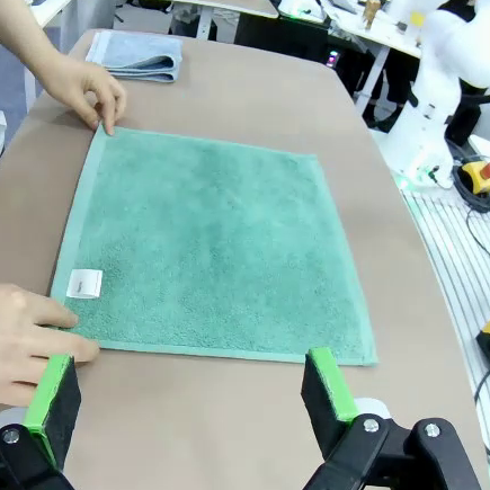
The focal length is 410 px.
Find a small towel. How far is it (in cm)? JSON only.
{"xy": [148, 56], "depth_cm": 72.0}
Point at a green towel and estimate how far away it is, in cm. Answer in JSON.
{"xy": [215, 239], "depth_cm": 46.4}
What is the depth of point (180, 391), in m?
0.342
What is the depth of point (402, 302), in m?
0.445
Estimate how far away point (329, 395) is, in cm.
10.8
